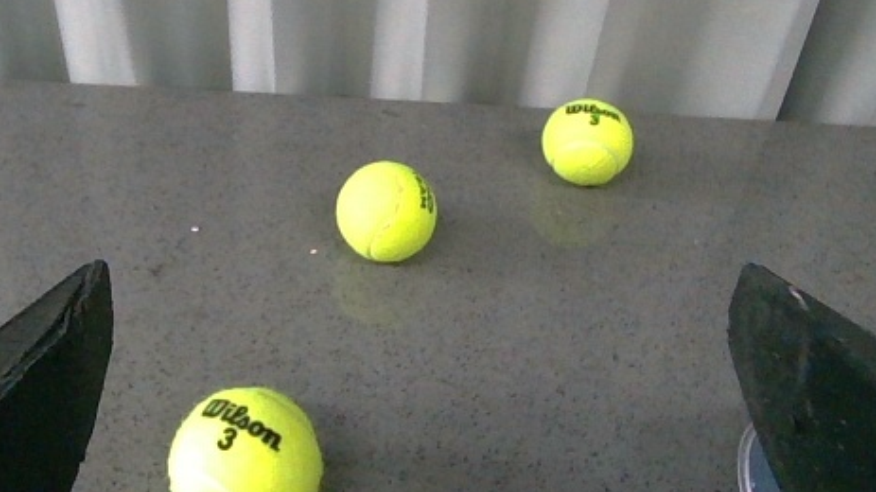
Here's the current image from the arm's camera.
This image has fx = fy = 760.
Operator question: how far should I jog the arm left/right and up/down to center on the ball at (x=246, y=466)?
Left 2.0in, down 8.1in.
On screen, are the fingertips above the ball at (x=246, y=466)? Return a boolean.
True.
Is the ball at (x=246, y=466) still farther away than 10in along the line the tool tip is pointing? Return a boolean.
False
